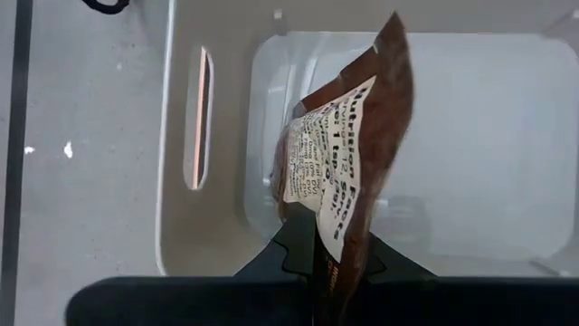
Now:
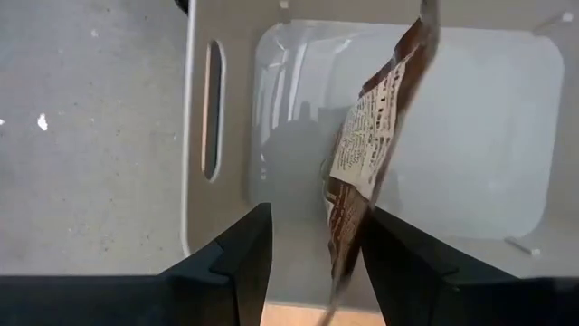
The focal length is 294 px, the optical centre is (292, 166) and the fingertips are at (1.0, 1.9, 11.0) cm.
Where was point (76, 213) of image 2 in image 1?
[93, 239]
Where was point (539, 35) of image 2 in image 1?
[551, 37]
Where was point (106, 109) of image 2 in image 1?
[124, 135]
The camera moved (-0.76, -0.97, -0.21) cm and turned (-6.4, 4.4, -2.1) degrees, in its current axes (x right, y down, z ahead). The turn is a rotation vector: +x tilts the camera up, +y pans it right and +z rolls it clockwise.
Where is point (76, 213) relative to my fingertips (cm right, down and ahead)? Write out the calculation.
In image 1: (93, 239)
Lens distortion: small
With the camera's turn undone = (93, 239) rotated by (6.4, -4.4, 2.1) degrees = (61, 200)
Shift in x = 61 - 76 = -15 px
Pixels from centre = 61 - 292 = -231 px
Depth = (focal length × move right - pixels from centre × move ahead) / shift = (294 × (-0.76) - (-231) × (-0.21)) / (-15) = (-223.44 - 48.51) / (-15) = -271.95 / (-15) = 18.1 cm
Right of the camera = (x - centre x) × depth / focal length = (76 - 292) × 18.1 / 294 = -13.3 cm
Down from the camera = (y - centre y) × depth / focal length = (213 - 166) × 18.1 / 294 = 2.9 cm
Offset = (right, down, depth) - fingertips = (-13.3, 2.9, 18.1) - (1.0, 1.9, 11.0) = (-14.3, 1.0, 7.1) cm
Is that point where the fingertips would close? no
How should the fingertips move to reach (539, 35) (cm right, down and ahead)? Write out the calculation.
In image 1: (551, 37)
Lens distortion: small
With the camera's turn undone = (551, 37) rotated by (6.4, -4.4, 2.1) degrees = (531, 15)
Shift in y = 15 - 35 = -20 px
Pixels from centre = 15 - 166 = -151 px
Depth = (focal length × move down - pixels from centre × move ahead) / shift = (294 × (-0.97) - (-151) × (-0.21)) / (-20) = (-285.18 - 31.71) / (-20) = -316.89 / (-20) = 15.8 cm
Right of the camera ≈ 13.5 cm
Down from the camera ≈ -7.1 cm
Offset = (right, down, depth) - fingertips = (13.5, -7.1, 15.8) - (1.0, 1.9, 11.0) = (12.5, -9.0, 4.8) cm
Is that point where the fingertips would close? no
